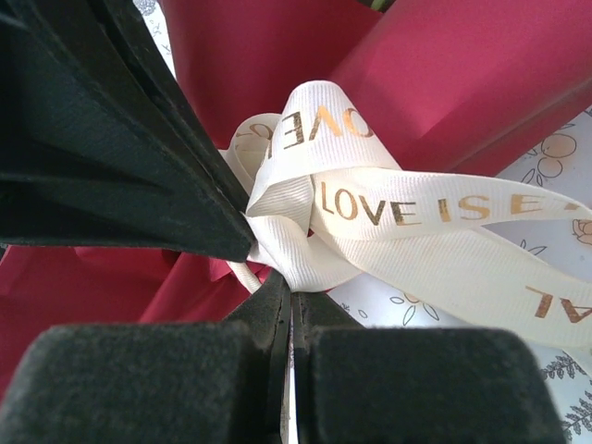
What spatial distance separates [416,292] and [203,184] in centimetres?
7.2

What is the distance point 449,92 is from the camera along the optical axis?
10.2 cm

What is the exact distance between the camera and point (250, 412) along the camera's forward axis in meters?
0.045

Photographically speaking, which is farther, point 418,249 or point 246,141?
point 246,141

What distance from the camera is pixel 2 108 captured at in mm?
87

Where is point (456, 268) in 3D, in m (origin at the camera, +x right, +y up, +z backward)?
(0.047, -0.014, -0.106)

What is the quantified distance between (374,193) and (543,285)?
5.9 centimetres

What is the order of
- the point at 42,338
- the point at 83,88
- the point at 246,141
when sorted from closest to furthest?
the point at 42,338 < the point at 83,88 < the point at 246,141

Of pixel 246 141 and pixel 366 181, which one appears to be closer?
pixel 366 181

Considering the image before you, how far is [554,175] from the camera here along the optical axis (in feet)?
0.519

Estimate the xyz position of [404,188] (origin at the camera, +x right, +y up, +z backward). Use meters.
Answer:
(0.027, 0.008, -0.093)

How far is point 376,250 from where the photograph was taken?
0.357ft

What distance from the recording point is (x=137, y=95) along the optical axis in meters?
0.088

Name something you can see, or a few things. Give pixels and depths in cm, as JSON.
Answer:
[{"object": "tabletop", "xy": [556, 157], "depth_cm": 15.8}, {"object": "ribbon", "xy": [388, 211], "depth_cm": 9.9}, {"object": "paper", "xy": [444, 74], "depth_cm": 10.2}]

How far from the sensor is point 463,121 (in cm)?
10.4

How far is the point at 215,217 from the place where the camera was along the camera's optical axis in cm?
11.3

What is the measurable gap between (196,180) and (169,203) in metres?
0.013
